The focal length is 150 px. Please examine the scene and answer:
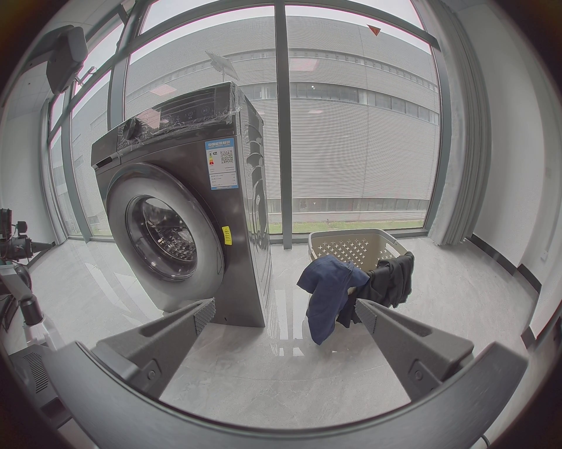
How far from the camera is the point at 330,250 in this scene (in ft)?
2.26

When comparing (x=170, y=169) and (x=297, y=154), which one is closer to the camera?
(x=170, y=169)

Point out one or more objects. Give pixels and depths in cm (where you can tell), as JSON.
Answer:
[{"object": "blue garment", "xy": [327, 292], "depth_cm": 41.5}, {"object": "basket", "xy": [358, 245], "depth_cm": 68.5}, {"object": "wall", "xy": [515, 175]}]

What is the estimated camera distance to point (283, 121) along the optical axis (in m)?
0.79

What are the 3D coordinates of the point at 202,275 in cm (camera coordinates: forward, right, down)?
(40.4, -23.0, 15.0)

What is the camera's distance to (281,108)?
75.8cm

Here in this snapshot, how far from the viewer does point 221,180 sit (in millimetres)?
320

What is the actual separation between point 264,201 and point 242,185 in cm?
29.9

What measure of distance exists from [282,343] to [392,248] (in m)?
0.61

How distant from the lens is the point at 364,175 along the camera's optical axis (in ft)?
3.52

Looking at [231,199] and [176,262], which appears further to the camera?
[176,262]

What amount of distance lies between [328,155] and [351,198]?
0.39 metres

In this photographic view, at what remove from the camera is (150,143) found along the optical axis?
0.892 ft

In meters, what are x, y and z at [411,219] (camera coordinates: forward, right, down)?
(1.231, 1.296, -0.049)

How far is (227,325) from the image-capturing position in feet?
1.95

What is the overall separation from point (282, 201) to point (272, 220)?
234 mm

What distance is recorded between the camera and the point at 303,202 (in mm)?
1165

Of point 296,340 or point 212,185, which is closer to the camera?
point 212,185
